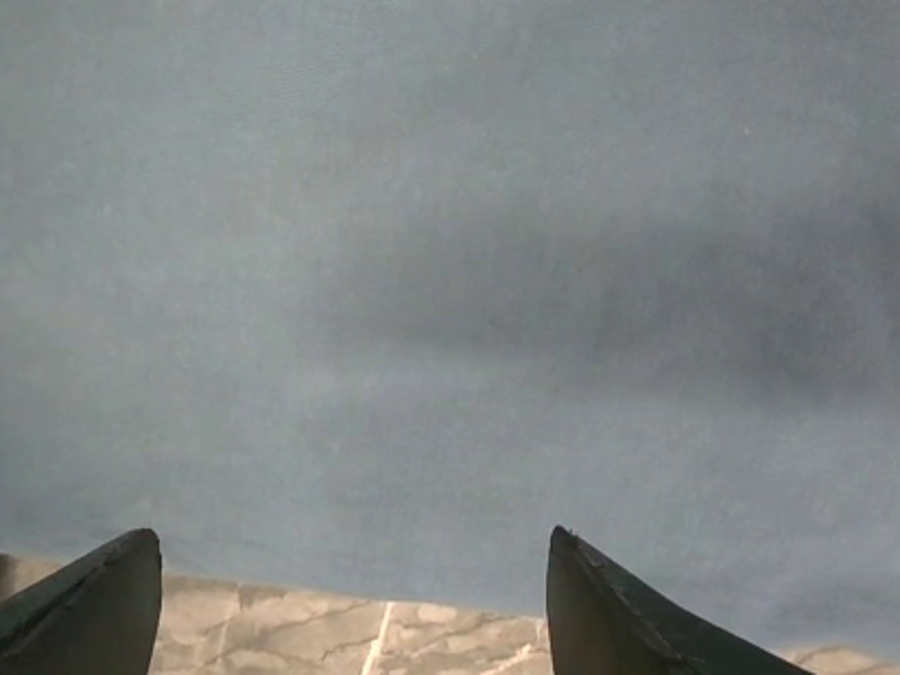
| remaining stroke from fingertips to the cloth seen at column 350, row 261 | 0.070m |
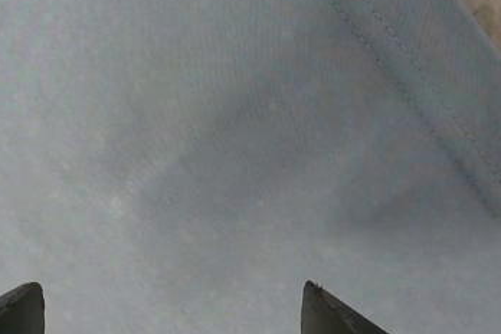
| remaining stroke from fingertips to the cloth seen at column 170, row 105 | 0.054m |
